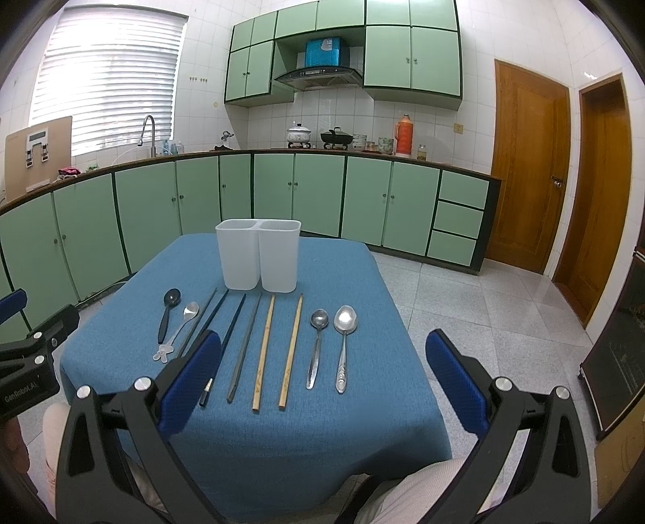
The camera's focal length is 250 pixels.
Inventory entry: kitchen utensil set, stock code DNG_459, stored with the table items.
Input: If you measured from the camera, would the spot near (x=180, y=329) or the spot at pixel (x=502, y=188) be closer? Use a full sentence.
Output: Depth-wise, of the spot near (x=180, y=329) and the spot at pixel (x=502, y=188), the nearer is the spot near (x=180, y=329).
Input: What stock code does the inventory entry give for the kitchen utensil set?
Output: The stock code for the kitchen utensil set is DNG_459.
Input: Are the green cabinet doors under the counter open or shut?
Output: They are shut.
Input: the depth at the black spoon near (x=169, y=303)? Use a full sentence.
Output: Judging by eye, the black spoon near (x=169, y=303) is 37.6 centimetres from the camera.
Input: How far from the camera would you say the white two-compartment holder near (x=257, y=254) is? Use a full sentence.
Output: In camera coordinates, the white two-compartment holder near (x=257, y=254) has a depth of 43.1 centimetres.
Input: Range to the spot at pixel (x=386, y=241)? Use a full sentence.
Output: The camera is separated from the spot at pixel (x=386, y=241) by 191.8 centimetres.
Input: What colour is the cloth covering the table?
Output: The cloth covering the table is blue.
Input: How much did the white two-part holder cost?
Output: Can't tell from the photo.
